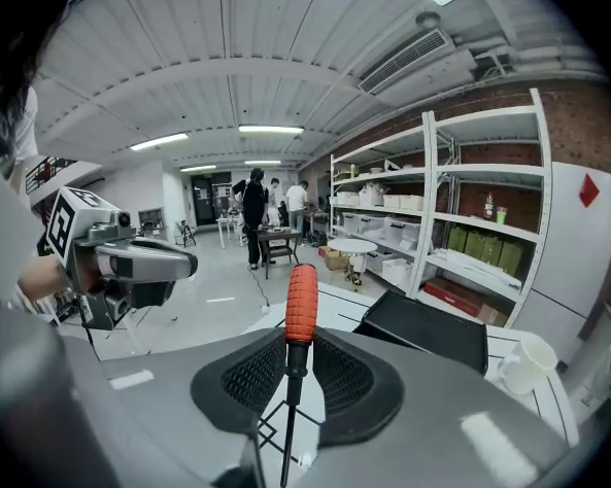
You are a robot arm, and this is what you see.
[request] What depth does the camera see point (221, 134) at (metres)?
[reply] 3.09 m
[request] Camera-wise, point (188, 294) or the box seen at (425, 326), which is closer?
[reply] the box seen at (425, 326)
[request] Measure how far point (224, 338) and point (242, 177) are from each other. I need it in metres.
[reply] 5.74 m
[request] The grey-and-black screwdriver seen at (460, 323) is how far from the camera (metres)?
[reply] no grey-and-black screwdriver in this image
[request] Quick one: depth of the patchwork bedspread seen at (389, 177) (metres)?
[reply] not in view
